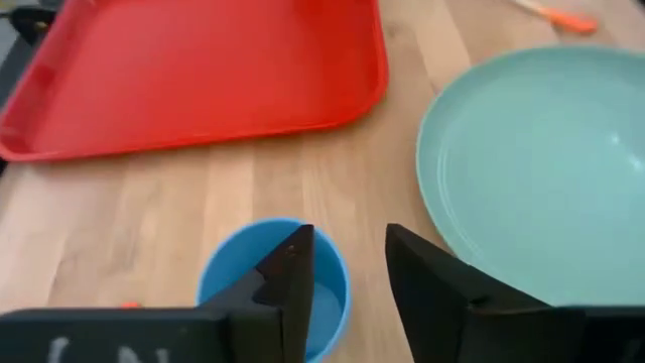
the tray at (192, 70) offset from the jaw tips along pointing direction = 33.0 centimeters
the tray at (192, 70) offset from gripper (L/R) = Left by 17.6 centimeters
